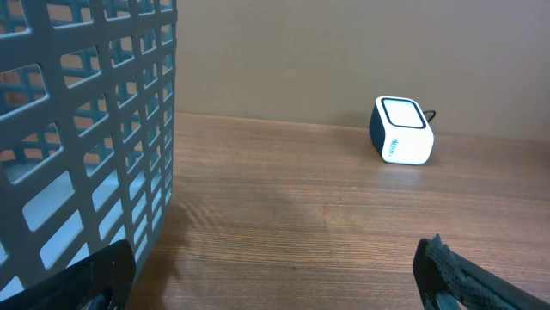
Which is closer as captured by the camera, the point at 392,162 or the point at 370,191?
the point at 370,191

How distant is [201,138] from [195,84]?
0.14m

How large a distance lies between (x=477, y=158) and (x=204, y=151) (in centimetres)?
53.7

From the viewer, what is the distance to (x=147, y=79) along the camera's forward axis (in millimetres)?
205

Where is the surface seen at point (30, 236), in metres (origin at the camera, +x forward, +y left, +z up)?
(0.099, 0.088, -0.029)

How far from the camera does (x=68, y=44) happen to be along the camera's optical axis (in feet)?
0.34

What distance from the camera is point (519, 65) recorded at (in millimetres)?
579

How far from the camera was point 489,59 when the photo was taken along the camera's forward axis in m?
0.57

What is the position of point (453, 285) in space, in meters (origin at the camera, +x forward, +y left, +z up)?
(0.075, -0.048, -0.035)

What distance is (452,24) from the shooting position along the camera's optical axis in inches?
21.15

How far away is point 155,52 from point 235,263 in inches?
8.33

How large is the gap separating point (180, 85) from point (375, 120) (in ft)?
1.33

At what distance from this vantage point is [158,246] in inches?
11.70

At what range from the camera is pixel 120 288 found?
0.09 meters

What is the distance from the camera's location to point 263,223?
343 mm

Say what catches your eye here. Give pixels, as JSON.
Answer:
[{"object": "large grey-blue plastic basket", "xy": [95, 129]}]

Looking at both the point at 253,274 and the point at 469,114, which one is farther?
the point at 469,114

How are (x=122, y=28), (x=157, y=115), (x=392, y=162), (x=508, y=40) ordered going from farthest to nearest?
(x=508, y=40) → (x=392, y=162) → (x=157, y=115) → (x=122, y=28)
